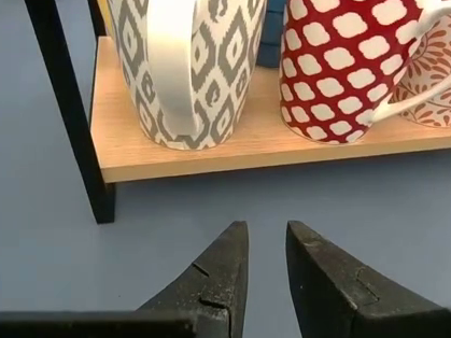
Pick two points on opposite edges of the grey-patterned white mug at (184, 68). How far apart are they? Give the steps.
Real size ≈ 7.0 cm
Endpoints: (123, 68), (253, 68)
Size in the image = 253 - 123 = 130 px
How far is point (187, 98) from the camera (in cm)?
16.6
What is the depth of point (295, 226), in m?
0.101
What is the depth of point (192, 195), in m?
0.252
